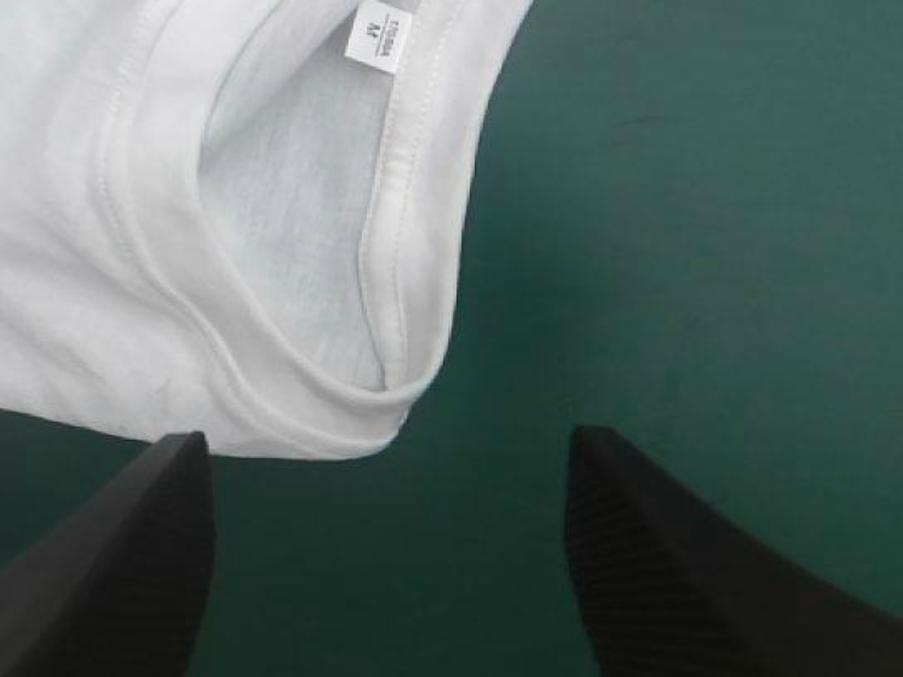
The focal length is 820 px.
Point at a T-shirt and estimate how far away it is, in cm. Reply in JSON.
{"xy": [160, 150], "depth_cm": 22.0}
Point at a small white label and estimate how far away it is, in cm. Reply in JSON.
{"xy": [377, 38], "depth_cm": 21.1}
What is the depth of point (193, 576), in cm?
11.2
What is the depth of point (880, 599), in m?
0.226
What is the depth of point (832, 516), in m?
0.224
